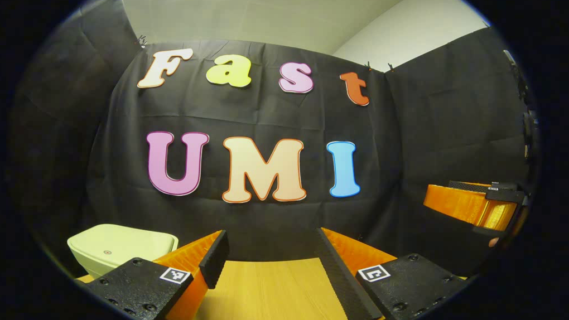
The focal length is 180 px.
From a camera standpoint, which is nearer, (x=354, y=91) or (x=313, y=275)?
(x=313, y=275)

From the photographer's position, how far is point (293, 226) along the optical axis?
70.8 cm

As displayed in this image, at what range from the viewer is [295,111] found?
0.784m

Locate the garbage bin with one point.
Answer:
[112, 248]

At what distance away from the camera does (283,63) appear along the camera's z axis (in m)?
0.807

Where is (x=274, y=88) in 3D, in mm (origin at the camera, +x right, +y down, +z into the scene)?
(-46, -382, 782)

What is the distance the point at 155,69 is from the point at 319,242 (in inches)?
41.87

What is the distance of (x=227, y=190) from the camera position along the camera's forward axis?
0.671m

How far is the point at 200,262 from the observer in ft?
0.286

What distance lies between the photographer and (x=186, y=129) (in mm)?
660

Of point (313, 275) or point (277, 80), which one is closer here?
point (313, 275)

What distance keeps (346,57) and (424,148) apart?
166.5 cm

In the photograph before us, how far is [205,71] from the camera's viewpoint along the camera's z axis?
70.8 cm

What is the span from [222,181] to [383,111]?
3.119 ft

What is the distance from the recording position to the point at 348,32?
59.94 inches

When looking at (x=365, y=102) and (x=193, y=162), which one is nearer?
(x=193, y=162)

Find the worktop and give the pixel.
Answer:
(274, 293)

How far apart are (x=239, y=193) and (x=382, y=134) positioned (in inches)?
31.10

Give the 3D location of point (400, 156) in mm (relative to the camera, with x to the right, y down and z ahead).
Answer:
(643, -8, 834)
